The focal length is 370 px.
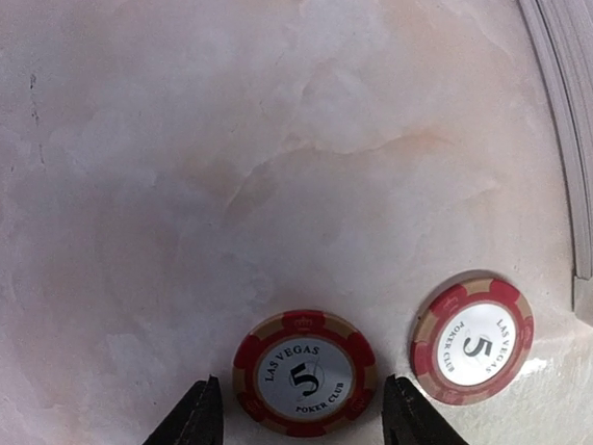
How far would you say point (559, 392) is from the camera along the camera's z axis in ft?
0.320

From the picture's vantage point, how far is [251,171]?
9.3 centimetres

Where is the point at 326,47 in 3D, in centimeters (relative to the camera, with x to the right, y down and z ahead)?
(0.8, -4.7, 9.0)

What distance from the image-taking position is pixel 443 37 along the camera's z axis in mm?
90

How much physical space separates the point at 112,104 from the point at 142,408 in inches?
3.60

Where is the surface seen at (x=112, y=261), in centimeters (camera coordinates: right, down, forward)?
(-5.2, 1.1, 9.5)

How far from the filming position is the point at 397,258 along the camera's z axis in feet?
0.309

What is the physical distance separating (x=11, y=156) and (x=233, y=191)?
7.7 cm

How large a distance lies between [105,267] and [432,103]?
4.00 inches

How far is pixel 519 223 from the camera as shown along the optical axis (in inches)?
3.68

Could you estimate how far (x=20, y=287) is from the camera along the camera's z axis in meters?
0.095

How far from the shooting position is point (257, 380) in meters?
0.094

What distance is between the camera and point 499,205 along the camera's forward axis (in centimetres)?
9.3

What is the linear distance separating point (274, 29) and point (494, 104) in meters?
0.066

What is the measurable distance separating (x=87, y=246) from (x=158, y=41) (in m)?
0.062

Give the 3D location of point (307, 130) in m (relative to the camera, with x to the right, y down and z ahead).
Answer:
(0.003, -0.023, 0.092)

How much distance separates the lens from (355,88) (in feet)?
0.299

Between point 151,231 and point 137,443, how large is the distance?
0.072 metres
